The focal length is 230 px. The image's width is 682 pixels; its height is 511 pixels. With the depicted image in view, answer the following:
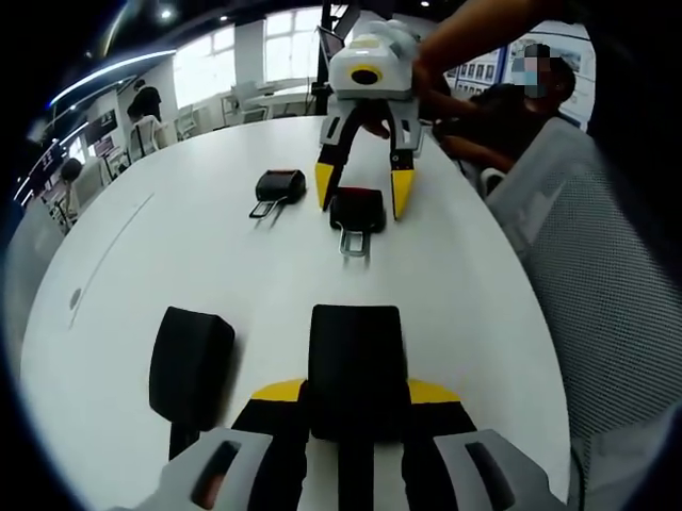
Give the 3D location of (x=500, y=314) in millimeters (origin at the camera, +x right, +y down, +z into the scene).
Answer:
(122, 34, 156)

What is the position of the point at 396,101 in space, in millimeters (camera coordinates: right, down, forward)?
(45, -176, 178)

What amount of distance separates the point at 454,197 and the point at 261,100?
198.3cm

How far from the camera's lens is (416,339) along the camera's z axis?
14.4 cm

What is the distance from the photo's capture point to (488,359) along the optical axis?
133 mm

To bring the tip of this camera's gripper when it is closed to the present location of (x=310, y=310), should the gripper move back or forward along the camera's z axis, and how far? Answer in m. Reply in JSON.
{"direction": "forward", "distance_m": 0.040}

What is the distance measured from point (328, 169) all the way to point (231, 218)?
0.120 m

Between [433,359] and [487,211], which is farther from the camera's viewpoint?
[487,211]

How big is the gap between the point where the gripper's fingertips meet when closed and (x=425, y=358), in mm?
49

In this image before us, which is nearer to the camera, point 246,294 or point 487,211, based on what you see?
point 246,294

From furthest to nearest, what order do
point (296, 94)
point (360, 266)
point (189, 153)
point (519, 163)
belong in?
point (296, 94) > point (189, 153) > point (519, 163) > point (360, 266)

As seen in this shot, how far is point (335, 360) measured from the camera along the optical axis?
4.11 inches

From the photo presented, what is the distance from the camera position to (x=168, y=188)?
0.289 metres

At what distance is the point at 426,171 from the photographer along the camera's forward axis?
1.017 feet

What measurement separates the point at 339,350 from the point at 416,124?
0.213m

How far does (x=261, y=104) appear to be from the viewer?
4.647 ft

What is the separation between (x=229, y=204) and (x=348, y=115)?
174 millimetres

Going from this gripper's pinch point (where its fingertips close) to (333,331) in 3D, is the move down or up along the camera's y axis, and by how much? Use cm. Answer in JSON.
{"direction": "up", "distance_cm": 2.8}

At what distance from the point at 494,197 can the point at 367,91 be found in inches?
8.75

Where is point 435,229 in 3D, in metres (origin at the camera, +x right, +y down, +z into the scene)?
(0.085, -0.046, 0.219)

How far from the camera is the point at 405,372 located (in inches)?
5.11

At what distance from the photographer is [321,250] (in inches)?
7.60

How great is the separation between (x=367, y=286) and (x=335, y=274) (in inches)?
1.08

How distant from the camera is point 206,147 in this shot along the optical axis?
428mm

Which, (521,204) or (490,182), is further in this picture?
(490,182)

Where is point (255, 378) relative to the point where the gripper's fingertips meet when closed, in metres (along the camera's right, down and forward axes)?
(-0.065, 0.008, 0.007)

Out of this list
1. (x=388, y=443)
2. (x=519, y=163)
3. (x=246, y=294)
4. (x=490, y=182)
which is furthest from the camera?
(x=490, y=182)
